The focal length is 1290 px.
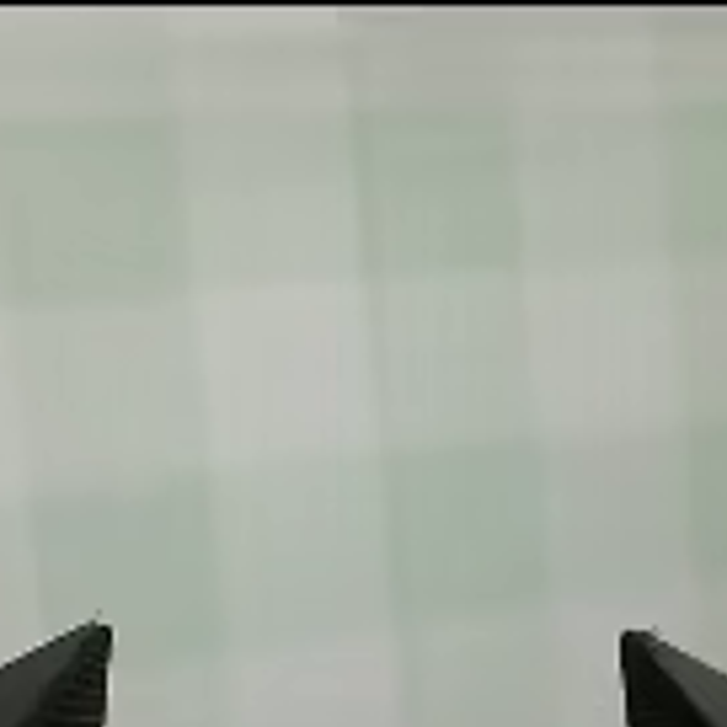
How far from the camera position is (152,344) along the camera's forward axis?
0.283m

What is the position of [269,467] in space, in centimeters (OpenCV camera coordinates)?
(-2.1, 2.3, 28.9)

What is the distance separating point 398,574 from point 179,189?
0.100 meters

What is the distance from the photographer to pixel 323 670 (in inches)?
11.42

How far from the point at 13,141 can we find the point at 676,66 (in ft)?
0.523

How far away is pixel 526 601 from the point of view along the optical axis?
0.305 m

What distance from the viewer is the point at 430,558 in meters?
0.299

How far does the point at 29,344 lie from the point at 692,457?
0.531 feet

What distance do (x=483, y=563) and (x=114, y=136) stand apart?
12.8 centimetres

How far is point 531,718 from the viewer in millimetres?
304

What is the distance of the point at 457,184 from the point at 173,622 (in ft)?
0.394

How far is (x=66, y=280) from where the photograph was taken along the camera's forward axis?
10.95 inches

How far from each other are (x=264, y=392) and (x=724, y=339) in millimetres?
119

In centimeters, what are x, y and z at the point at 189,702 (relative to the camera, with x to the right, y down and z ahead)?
(-3.9, 7.5, 28.1)

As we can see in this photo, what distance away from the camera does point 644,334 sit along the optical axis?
12.48 inches

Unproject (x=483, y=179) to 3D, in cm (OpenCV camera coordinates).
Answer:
(2.8, -4.3, 30.7)

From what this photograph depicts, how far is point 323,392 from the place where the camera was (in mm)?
293

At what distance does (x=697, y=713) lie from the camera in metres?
0.097
